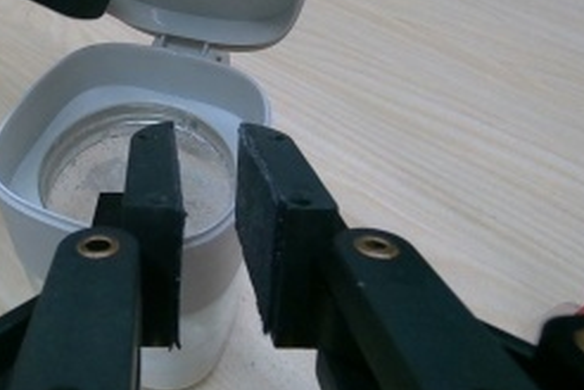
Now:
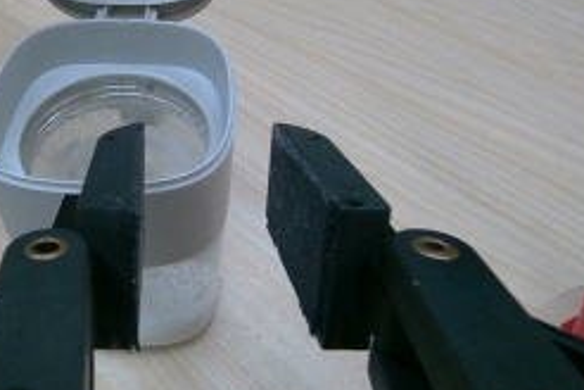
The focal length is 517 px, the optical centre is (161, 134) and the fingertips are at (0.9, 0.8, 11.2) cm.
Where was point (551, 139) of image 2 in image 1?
[529, 148]
